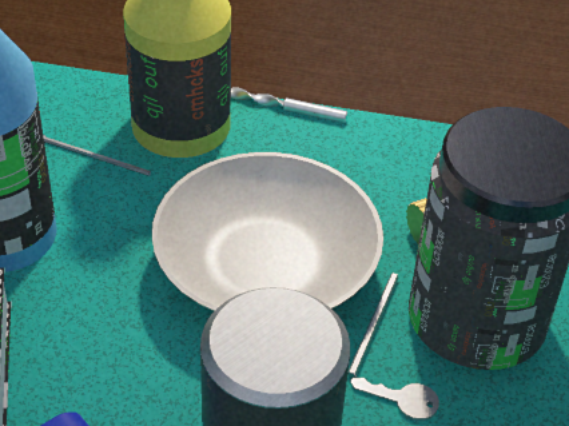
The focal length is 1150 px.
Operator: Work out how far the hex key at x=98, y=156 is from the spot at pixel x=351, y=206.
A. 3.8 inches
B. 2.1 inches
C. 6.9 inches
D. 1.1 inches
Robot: C. 6.9 inches
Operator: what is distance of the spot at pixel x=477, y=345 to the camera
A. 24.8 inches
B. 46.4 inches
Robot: A. 24.8 inches
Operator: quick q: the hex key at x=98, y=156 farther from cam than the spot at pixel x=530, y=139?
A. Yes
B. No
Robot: A. Yes
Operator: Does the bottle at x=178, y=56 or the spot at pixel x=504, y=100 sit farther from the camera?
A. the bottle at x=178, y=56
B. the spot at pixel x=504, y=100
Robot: B. the spot at pixel x=504, y=100
